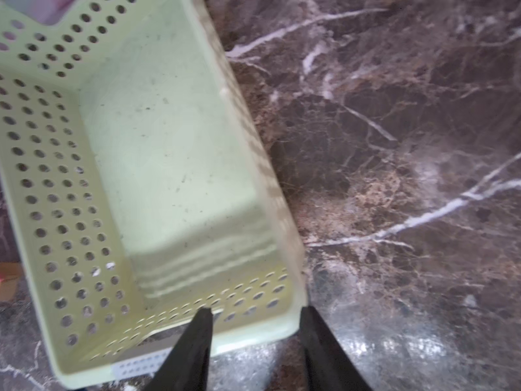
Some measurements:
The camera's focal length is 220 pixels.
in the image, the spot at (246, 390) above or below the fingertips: Below.
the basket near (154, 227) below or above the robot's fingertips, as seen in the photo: Above.
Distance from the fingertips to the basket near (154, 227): 17.6 centimetres.
